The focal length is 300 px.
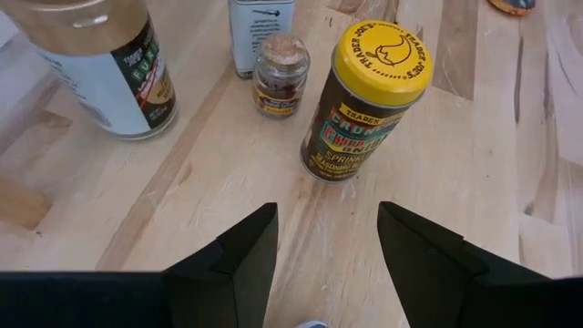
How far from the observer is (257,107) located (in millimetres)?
246

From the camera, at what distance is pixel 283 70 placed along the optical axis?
0.679 ft

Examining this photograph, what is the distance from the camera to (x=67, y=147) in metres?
0.212

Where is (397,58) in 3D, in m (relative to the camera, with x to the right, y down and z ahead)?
(0.050, -0.053, 0.142)

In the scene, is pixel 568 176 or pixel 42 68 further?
pixel 568 176

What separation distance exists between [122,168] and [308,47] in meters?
0.200

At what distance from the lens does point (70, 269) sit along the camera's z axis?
18.0 centimetres

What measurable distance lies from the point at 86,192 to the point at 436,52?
1.141 ft

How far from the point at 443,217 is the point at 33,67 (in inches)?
13.81

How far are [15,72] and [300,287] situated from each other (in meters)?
0.276

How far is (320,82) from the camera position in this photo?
27.4 cm

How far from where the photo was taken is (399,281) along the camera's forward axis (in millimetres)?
83

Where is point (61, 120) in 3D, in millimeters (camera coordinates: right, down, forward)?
(-175, -35, 220)

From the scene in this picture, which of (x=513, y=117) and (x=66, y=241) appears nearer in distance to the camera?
(x=66, y=241)

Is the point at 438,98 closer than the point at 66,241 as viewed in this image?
No

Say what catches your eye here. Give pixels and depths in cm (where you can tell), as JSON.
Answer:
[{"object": "yellow-lid jar", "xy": [382, 56], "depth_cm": 14.2}, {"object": "small clear jar", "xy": [280, 73]}]

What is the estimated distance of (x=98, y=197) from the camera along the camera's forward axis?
0.659 feet

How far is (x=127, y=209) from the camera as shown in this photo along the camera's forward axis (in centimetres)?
20.0
